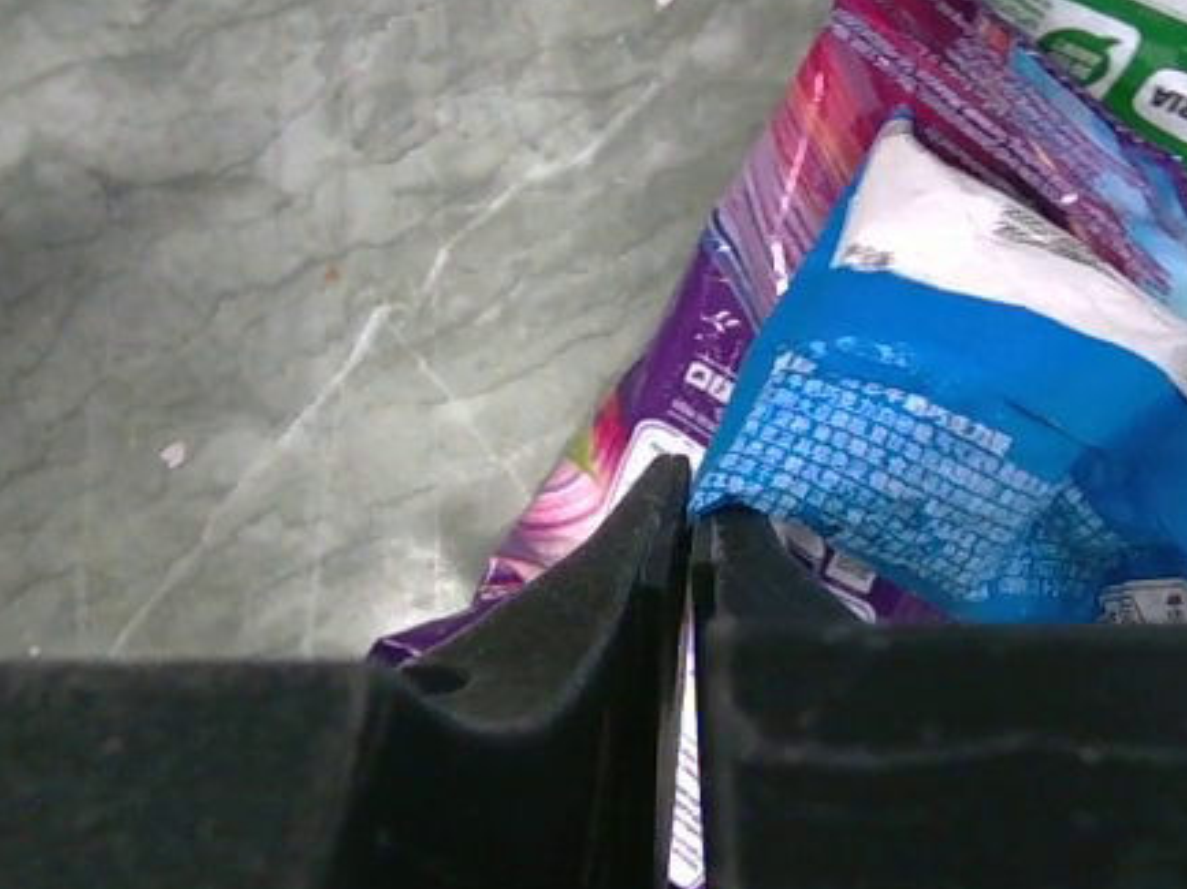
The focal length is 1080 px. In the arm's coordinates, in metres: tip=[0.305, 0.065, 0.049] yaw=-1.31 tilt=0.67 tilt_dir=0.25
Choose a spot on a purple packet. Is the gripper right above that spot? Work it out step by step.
Purple packet: at (772, 225)
Going straight down, the gripper lands at: (717, 474)
Error right in the image ≈ 0.008 m
Error up in the image ≈ 0.033 m
Image right, in the arm's axes = (cos(yaw), sin(yaw)) = (cos(-1.31), sin(-1.31)) = (0.258, -0.966)
Image up, in the arm's axes = (-sin(yaw), cos(yaw)) = (0.966, 0.258)
Move = error right × image right + error up × image up = 0.008 × (0.258, -0.966) + 0.033 × (0.966, 0.258) = (0.034, 0.001) m
Target = tip + move = (0.305, 0.065) + (0.034, 0.001) = (0.339, 0.066) m
Length of the move = √(0.034² + 0.001²) = 0.034 m
Lined up (within 0.02 m)? 0.034 ≥ 0.02, so no
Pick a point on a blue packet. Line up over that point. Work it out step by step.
Blue packet: at (1048, 458)
Going straight down, the gripper lands at: (717, 474)
Error right in the image ≈ 0.040 m
Error up in the image ≈ 0.008 m
Image right, in the arm's axes = (cos(yaw), sin(yaw)) = (cos(-1.31), sin(-1.31)) = (0.258, -0.966)
Image up, in the arm's axes = (-sin(yaw), cos(yaw)) = (0.966, 0.258)
Move = error right × image right + error up × image up = 0.040 × (0.258, -0.966) + 0.008 × (0.966, 0.258) = (0.018, -0.037) m
Target = tip + move = (0.305, 0.065) + (0.018, -0.037) = (0.323, 0.028) m
Length of the move = √(0.018² + (-0.037)²) = 0.041 m
Lined up before the move (within 0.02 m)? 0.041 ≥ 0.02, so no
